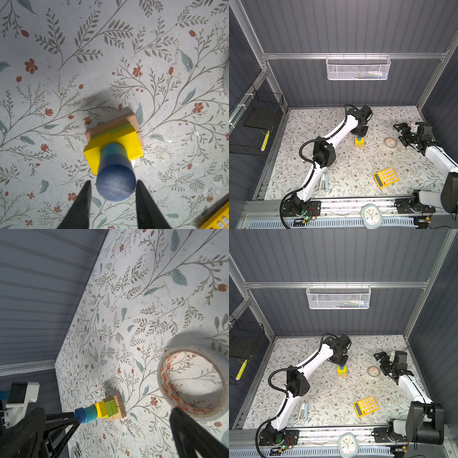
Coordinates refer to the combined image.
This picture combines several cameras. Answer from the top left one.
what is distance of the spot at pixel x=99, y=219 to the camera Close to 23.4 cm.
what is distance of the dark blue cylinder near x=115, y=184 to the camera Close to 9.4 cm.
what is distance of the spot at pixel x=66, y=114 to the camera Close to 18.7 cm.
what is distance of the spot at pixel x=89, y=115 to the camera Close to 19.0 cm.
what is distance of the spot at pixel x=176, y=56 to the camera Close to 17.8 cm.
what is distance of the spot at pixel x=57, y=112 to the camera Close to 18.6 cm.
